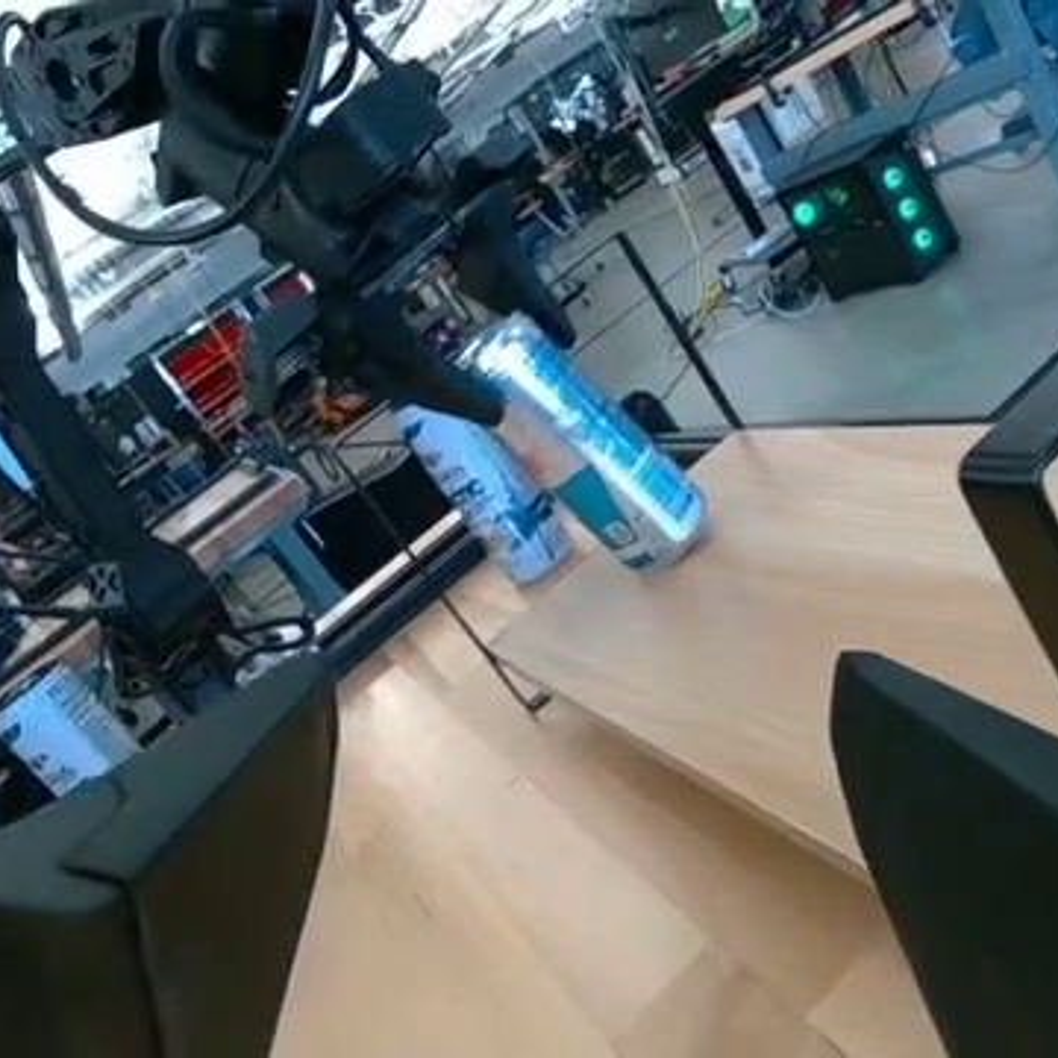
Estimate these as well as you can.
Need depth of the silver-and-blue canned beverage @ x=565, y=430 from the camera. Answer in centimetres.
around 44.3 cm
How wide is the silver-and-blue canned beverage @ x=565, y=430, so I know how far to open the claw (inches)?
around 2.0 in
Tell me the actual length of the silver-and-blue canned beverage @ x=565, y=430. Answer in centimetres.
around 14.2 cm
